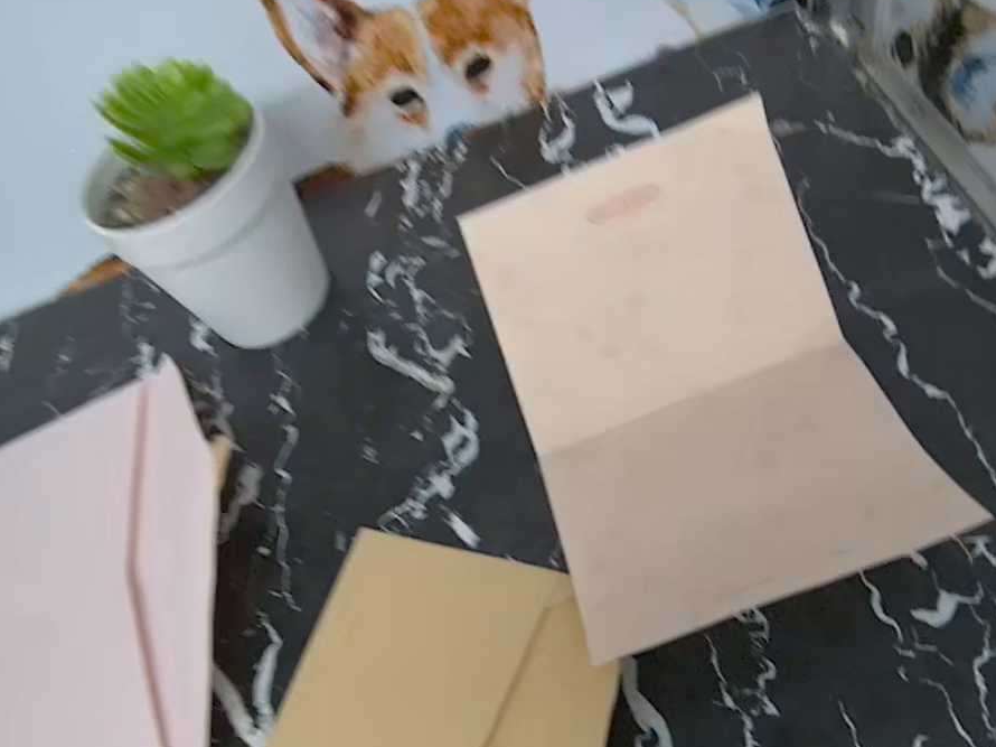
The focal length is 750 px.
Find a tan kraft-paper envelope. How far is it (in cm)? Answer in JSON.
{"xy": [735, 466], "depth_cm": 30.4}
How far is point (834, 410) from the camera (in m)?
0.306
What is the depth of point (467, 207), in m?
0.417
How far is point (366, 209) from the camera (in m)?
0.436
